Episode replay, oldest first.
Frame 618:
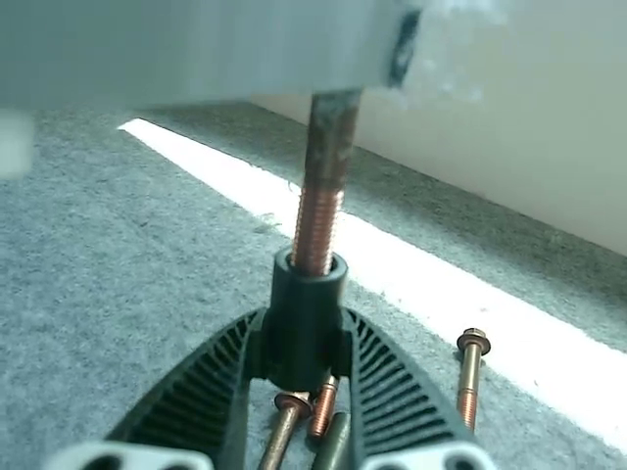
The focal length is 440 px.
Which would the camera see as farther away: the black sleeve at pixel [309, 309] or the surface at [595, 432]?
surface at [595, 432]

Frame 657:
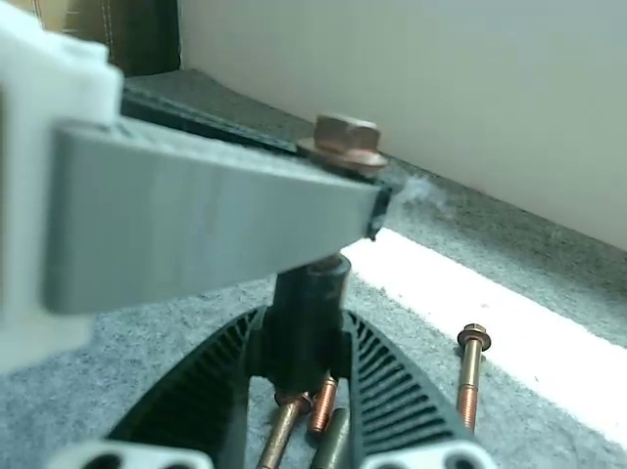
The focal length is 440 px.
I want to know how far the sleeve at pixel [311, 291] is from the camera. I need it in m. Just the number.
0.109

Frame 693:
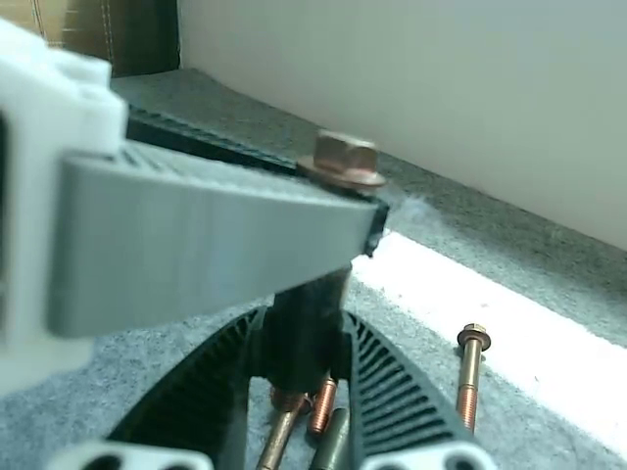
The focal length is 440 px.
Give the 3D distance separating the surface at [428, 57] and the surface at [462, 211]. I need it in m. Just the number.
0.166

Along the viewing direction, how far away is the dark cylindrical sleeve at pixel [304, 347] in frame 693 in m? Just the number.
0.113

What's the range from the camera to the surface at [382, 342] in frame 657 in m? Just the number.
0.110

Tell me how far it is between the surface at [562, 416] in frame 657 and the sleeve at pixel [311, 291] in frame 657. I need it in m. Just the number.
0.215

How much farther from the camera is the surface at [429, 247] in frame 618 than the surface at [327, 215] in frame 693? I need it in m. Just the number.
0.297

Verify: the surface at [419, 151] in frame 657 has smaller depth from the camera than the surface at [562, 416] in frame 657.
No.

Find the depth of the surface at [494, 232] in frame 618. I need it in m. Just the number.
0.416

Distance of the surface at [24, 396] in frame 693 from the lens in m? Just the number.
0.223

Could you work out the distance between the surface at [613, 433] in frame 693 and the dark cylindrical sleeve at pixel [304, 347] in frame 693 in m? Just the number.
0.226

